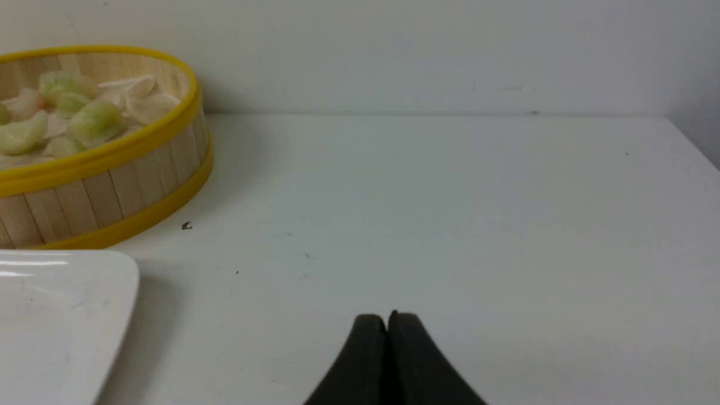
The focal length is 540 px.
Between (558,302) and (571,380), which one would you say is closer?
(571,380)

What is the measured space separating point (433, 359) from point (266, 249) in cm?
29.9

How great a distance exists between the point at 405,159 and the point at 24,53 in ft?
1.258

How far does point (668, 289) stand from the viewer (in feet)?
1.125

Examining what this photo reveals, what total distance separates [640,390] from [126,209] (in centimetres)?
34.5

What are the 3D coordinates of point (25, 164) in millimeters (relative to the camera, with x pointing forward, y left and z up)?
(428, 261, 30)

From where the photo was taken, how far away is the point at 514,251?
37.7 cm

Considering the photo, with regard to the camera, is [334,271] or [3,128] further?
[3,128]

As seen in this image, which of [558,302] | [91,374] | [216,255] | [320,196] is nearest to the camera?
[91,374]

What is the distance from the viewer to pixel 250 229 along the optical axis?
403mm

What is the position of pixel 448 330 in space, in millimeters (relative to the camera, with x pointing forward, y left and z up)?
(315, -52, -76)

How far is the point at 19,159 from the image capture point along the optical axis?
43.2 cm

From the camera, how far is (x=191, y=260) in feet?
1.224

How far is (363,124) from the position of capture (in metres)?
0.554

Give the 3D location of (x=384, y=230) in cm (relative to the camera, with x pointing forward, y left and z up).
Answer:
(39.9, -1.8, -2.1)

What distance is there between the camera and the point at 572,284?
34.7 centimetres

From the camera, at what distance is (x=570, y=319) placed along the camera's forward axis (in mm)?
321

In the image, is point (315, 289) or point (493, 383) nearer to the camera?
point (493, 383)

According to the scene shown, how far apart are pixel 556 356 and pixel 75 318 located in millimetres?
279

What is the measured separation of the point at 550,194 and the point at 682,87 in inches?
8.88

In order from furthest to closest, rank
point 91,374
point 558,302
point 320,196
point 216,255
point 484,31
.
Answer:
point 484,31
point 320,196
point 216,255
point 558,302
point 91,374

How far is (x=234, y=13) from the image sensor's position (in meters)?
0.526

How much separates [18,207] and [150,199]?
83mm
